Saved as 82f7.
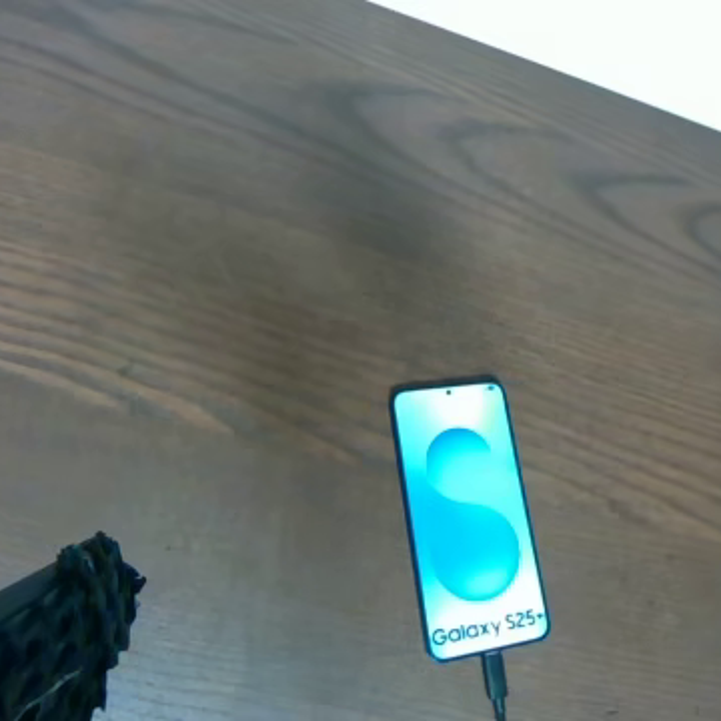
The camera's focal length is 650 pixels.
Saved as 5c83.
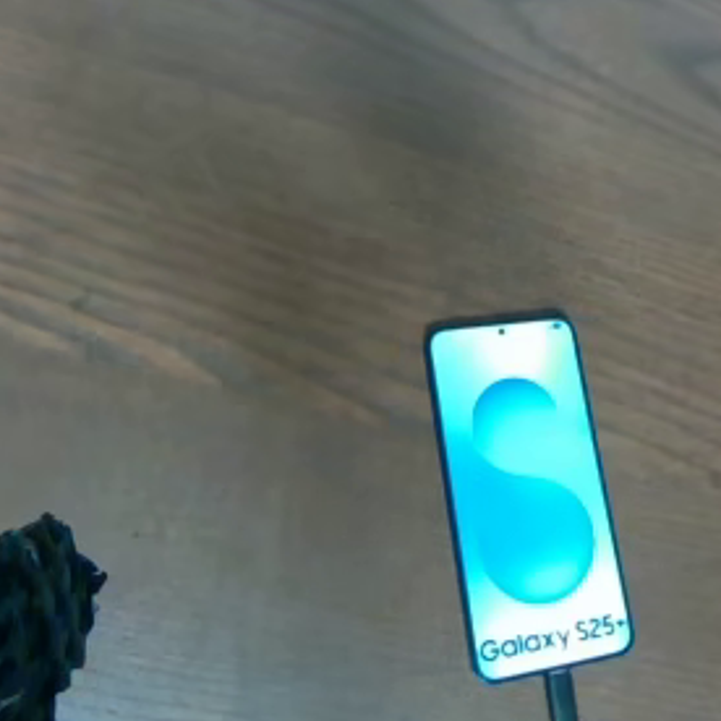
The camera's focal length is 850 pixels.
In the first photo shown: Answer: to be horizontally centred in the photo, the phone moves left.
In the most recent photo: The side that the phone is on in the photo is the right.
